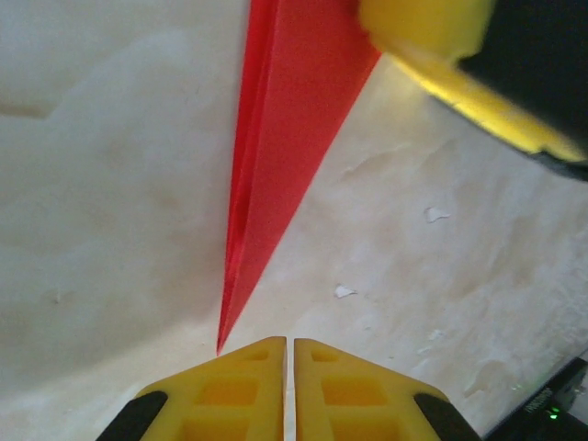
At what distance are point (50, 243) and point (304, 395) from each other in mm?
61

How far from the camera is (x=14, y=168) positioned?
0.07m

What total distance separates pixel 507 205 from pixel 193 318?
6.48 inches

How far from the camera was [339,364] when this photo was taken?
74 mm

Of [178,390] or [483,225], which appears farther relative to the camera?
[483,225]

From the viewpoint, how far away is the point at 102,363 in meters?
0.09

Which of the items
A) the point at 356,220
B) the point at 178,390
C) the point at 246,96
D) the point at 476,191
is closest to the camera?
the point at 178,390

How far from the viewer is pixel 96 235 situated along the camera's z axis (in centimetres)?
8.1

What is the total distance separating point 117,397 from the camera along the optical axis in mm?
98

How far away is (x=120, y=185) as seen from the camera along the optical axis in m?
0.08

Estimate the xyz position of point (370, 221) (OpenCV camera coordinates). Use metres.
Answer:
(0.030, -0.001, 0.130)

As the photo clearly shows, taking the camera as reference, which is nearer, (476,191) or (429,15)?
(429,15)

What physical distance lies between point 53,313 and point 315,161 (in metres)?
0.08

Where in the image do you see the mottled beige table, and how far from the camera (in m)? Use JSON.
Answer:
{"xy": [110, 184], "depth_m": 0.080}

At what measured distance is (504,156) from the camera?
166mm

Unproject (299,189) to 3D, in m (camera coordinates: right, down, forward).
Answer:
(0.004, -0.010, 0.108)

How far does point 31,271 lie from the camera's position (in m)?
0.08

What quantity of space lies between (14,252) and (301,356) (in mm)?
64
